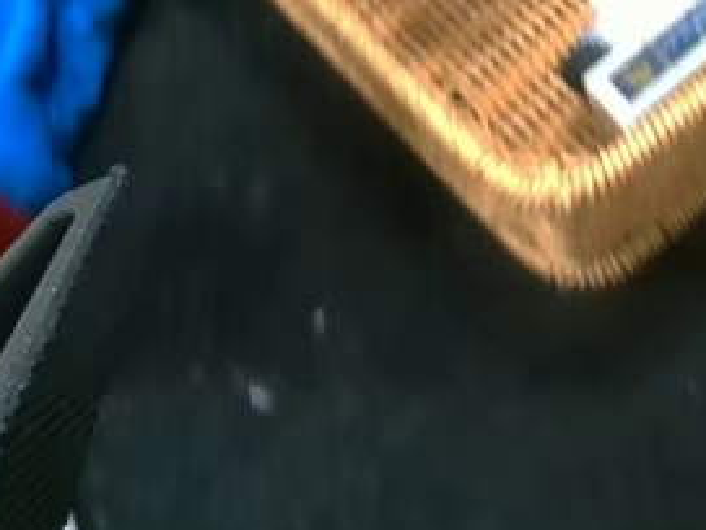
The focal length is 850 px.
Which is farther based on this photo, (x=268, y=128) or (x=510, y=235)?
(x=268, y=128)

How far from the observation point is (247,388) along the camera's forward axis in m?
0.31

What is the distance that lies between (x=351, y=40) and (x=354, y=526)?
0.16 m

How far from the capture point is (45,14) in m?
0.38

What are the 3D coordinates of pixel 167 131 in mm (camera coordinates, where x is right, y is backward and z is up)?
(-82, -375, 59)

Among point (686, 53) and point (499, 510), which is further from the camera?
point (499, 510)

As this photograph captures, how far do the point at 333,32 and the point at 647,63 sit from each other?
116 mm

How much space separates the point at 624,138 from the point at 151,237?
8.11 inches

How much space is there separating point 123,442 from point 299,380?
0.240 feet

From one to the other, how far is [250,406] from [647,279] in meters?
0.14

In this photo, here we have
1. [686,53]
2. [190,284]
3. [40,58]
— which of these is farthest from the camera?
[40,58]

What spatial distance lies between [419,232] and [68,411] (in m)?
0.22

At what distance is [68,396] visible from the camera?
100 mm

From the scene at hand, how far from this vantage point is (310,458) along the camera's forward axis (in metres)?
0.29

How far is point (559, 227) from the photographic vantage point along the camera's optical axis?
0.24m

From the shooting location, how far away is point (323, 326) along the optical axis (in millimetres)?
309

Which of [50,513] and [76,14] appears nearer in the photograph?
[50,513]

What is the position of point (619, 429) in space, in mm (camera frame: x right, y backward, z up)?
(82, -258, -51)

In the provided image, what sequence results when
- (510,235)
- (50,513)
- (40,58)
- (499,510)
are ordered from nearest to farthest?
1. (50,513)
2. (499,510)
3. (510,235)
4. (40,58)

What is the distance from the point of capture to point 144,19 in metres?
0.41

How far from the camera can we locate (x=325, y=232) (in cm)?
32.4

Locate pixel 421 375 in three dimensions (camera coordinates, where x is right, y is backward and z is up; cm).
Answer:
(2.4, -28.8, -3.8)

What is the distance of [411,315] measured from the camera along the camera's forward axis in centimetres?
29.8
